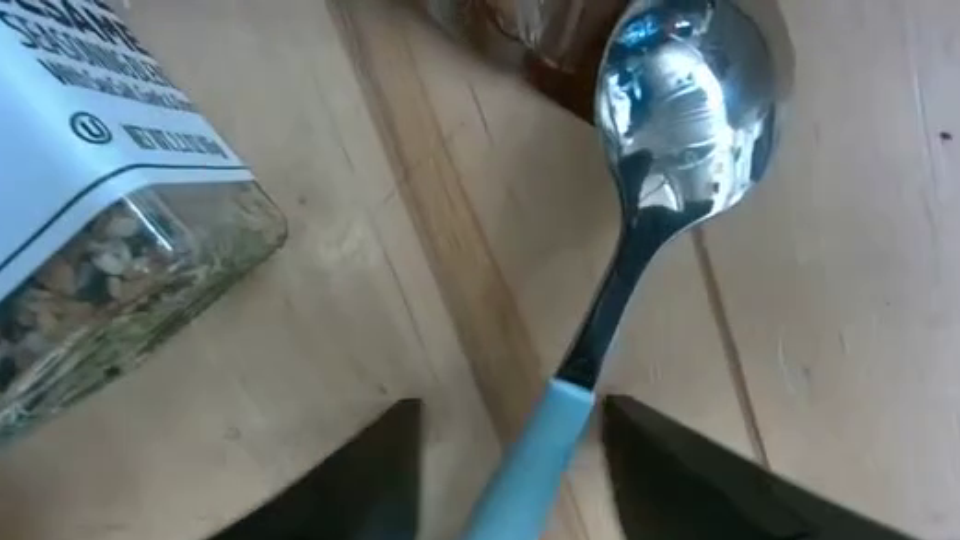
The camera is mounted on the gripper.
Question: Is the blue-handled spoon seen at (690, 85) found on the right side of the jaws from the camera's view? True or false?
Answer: True

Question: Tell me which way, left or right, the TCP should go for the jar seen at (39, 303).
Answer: left

